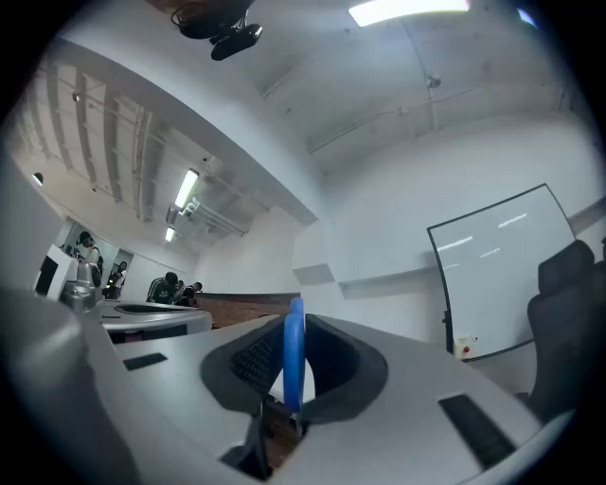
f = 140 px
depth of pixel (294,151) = 153 centimeters
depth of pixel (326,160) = 192 centimeters
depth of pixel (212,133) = 74 centimeters
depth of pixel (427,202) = 104 centimeters
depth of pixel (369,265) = 117 centimeters
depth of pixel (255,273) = 222 centimeters
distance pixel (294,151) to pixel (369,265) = 150 centimeters
